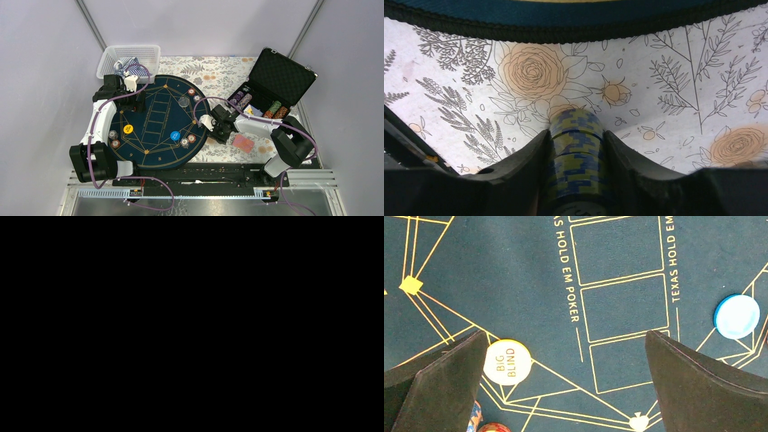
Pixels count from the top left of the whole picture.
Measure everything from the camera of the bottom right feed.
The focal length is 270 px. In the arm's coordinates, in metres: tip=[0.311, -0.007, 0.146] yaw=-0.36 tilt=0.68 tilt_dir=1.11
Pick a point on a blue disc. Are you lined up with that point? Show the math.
Blue disc: pixel (736, 316)
Spot straight below the gripper: (558, 292)
Error right in the picture ≈ 0.193 m
Error up in the picture ≈ -0.028 m
Picture right, in the arm's axes = (cos(yaw), sin(yaw)) = (cos(-0.36), sin(-0.36)) = (0.936, -0.352)
Picture up, in the arm's axes = (-sin(yaw), cos(yaw)) = (0.352, 0.936)
Move = error right · picture right + error up · picture up = 0.193 · (0.936, -0.352) + (-0.028) · (0.352, 0.936) = (0.171, -0.094) m
Target = tip + move = (0.311, -0.007) + (0.171, -0.094) = (0.482, -0.101) m
Length of the move = √(0.171² + (-0.094)²) = 0.195 m
Lined up (within 0.02 m)? 0.195 ≥ 0.02, so no
